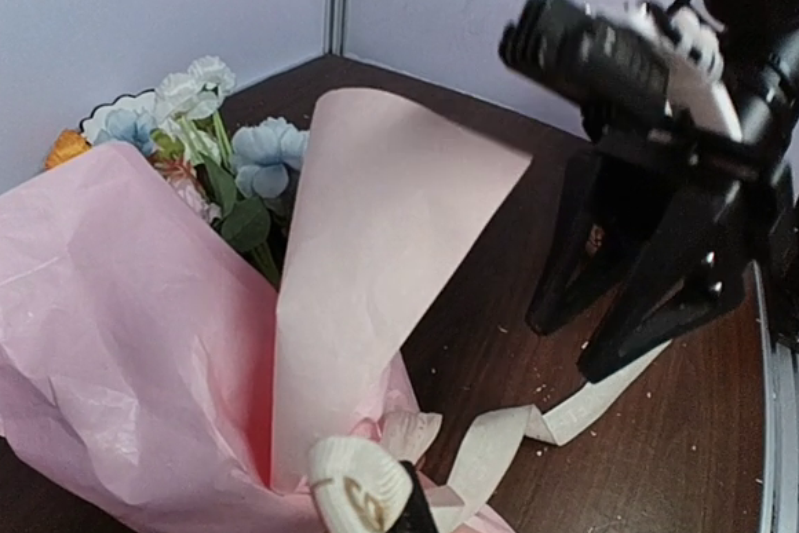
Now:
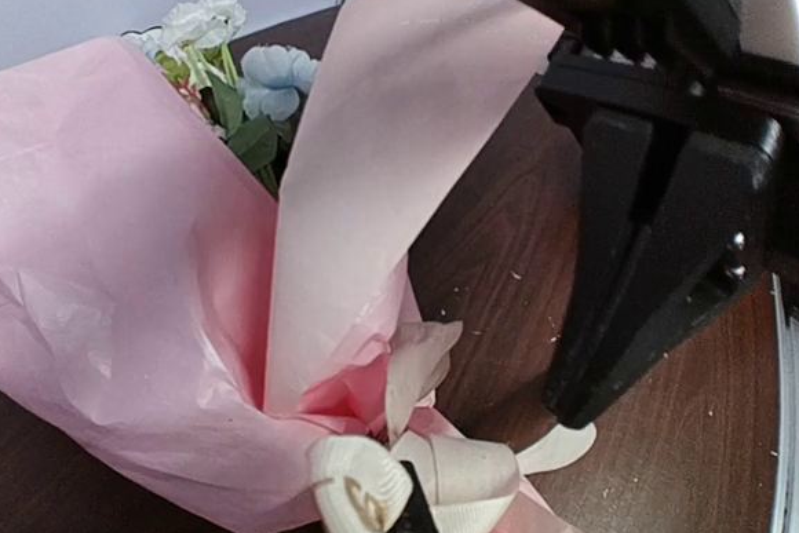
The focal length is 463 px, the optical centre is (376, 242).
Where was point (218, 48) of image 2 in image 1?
[210, 118]
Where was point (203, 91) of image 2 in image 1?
[197, 168]
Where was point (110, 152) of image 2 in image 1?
[120, 263]
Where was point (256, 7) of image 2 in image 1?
[246, 63]
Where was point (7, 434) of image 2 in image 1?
[35, 498]
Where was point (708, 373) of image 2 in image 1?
[692, 409]
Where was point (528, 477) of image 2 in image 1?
[509, 520]
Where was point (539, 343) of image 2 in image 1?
[526, 393]
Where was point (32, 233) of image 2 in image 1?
[58, 343]
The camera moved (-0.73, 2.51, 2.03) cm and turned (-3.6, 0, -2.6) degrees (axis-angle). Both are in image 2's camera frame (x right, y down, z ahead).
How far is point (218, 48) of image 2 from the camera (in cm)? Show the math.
Match in image 1: (210, 118)
Lens distortion: too large to triangulate
Depth by eye ≈ 36.9 cm
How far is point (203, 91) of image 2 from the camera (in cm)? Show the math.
Match in image 1: (197, 168)
Lens distortion: too large to triangulate
Depth by eye ≈ 30.4 cm
